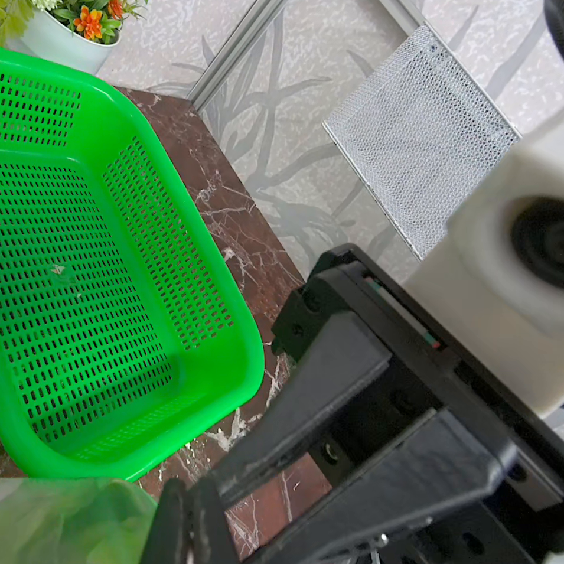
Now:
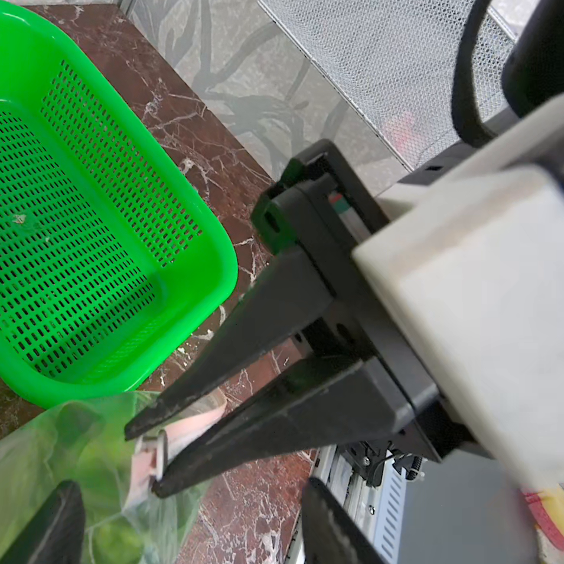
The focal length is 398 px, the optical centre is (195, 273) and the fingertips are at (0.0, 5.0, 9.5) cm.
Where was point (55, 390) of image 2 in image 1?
[47, 458]
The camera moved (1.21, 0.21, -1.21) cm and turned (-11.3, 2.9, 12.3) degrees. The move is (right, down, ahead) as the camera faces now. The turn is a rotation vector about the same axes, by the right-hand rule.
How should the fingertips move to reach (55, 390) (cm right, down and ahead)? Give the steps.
Same point in image 1: (47, 458)
Lens distortion: small, but non-square pixels can throw off triangulation
Depth by eye ≈ 25.7 cm
Right of the camera ≈ -9.0 cm
Down from the camera ≈ 7.1 cm
Offset = (right, down, depth) - fingertips = (-9.0, 7.1, 25.7) - (0.0, 5.0, 9.5) = (-9.0, 2.1, 16.2) cm
Between the fingers? no
